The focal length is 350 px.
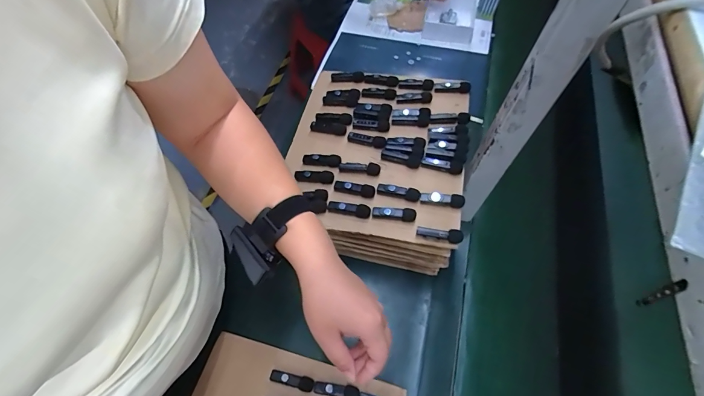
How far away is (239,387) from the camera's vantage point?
20.07 inches

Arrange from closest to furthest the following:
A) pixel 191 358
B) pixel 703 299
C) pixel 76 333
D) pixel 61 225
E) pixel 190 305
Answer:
pixel 703 299 → pixel 61 225 → pixel 76 333 → pixel 190 305 → pixel 191 358

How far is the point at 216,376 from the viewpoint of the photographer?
52.0 centimetres

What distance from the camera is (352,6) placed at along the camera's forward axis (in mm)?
1040

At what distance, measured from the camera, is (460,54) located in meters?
0.878

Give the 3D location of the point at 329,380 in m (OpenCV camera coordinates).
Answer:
(-0.033, 0.266, 0.506)

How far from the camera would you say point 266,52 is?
1.923m

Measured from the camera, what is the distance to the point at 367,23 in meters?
1.002

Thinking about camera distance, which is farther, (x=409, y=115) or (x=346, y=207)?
(x=409, y=115)

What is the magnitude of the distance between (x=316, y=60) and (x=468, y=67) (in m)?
0.771

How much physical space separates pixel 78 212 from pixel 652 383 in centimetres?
85.4

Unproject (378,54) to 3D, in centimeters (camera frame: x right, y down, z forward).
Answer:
(6.9, -37.7, 91.1)

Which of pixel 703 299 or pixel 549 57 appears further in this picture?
pixel 549 57

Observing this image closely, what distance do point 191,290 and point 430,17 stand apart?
878 mm

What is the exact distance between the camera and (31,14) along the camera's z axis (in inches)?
6.45

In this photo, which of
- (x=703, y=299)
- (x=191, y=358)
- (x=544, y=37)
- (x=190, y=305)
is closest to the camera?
(x=703, y=299)

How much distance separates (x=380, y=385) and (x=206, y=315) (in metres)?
0.264

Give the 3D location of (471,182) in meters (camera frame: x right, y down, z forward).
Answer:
(0.187, -0.024, 0.547)

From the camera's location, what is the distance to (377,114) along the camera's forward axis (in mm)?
617

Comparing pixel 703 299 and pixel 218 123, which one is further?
pixel 218 123

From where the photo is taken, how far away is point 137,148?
0.747ft

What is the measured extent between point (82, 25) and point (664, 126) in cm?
33.4

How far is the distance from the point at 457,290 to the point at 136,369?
0.462m
